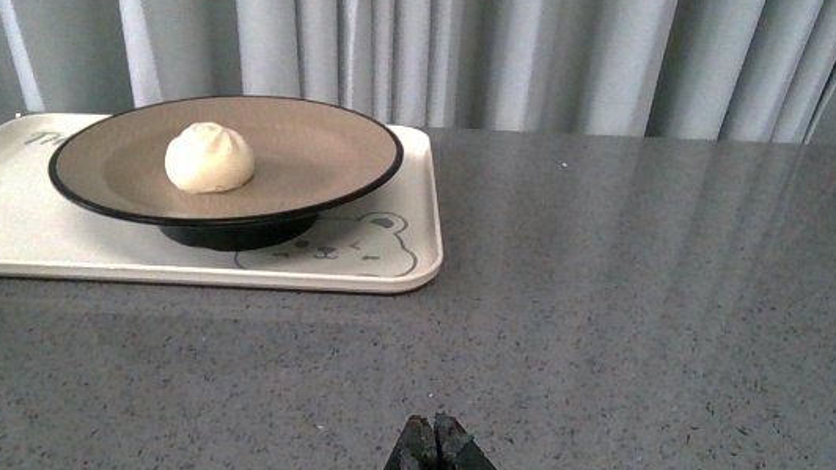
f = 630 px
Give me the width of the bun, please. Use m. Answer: 0.058 m
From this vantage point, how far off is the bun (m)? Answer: 0.406 m
